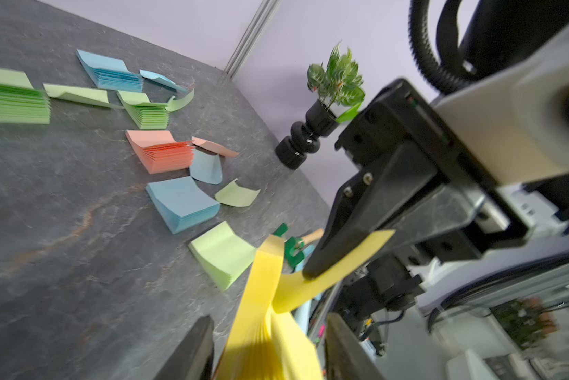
Does a 5 cm opening suffice to grasp the black vase @ [319, 125] across its width? Reply YES or NO. NO.
Checking: how far is the thin light blue page @ [205, 167] from the black vase @ [319, 125]? Roughly is fine. Reply in plain English. Taking depth into account, the thin light blue page @ [205, 167] and the black vase @ [319, 125] are 34 cm apart.
The thin light blue page @ [205, 167] and the black vase @ [319, 125]: which one is nearer to the camera? Reply in plain English. Of the thin light blue page @ [205, 167] and the black vase @ [319, 125], the one in front from the camera's view is the thin light blue page.
